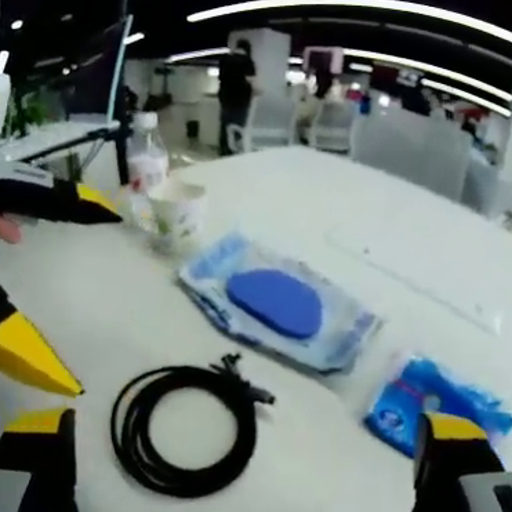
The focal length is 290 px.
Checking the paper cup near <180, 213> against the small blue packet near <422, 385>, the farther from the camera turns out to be the paper cup.
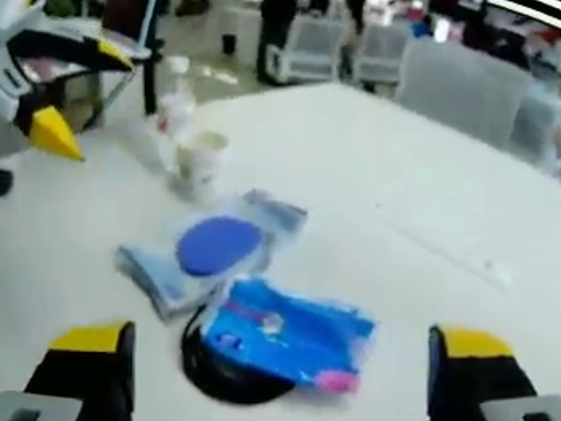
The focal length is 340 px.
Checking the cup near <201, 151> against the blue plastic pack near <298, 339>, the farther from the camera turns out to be the cup.
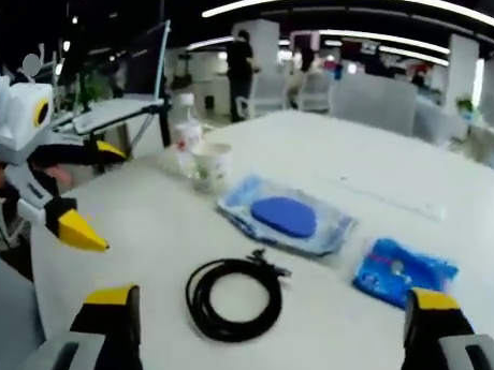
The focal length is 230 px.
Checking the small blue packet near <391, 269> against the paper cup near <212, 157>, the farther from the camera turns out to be the paper cup.
